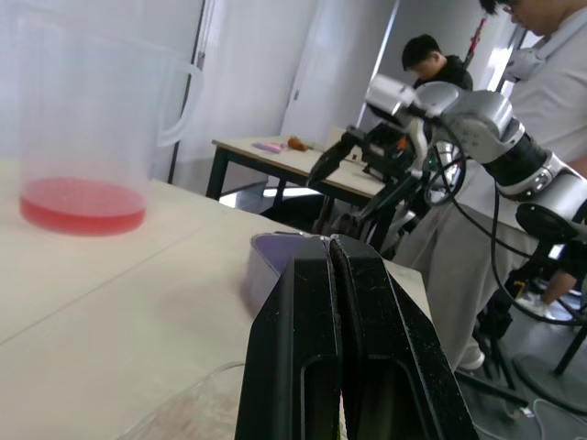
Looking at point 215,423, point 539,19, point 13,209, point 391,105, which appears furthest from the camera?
point 539,19

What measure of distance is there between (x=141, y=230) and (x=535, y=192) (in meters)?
0.504

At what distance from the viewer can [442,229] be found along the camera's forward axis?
0.995 metres

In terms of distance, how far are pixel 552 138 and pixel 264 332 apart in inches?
42.00

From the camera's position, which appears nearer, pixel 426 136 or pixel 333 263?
pixel 333 263

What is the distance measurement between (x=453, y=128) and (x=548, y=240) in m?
0.161

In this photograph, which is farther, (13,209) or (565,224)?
(13,209)

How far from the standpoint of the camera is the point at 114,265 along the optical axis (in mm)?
426

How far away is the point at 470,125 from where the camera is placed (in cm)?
35.5

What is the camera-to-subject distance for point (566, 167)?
14.96 inches

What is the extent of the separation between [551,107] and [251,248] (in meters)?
0.884

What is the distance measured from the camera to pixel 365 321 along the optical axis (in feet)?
0.201

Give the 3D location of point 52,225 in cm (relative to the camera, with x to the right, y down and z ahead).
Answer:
(-30.4, 0.7, 45.0)

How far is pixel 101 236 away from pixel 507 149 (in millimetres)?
494

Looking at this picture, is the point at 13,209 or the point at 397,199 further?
the point at 13,209

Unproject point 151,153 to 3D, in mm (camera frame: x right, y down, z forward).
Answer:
(-201, -94, 510)

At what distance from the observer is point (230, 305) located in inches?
16.20

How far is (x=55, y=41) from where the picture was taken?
387 mm

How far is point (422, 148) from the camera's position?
36.8cm

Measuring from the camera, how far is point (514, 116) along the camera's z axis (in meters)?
0.361

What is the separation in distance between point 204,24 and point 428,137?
3.495 ft

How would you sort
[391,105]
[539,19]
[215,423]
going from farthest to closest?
[539,19]
[391,105]
[215,423]

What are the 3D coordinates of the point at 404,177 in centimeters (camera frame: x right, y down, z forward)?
(11.4, -4.5, 37.5)
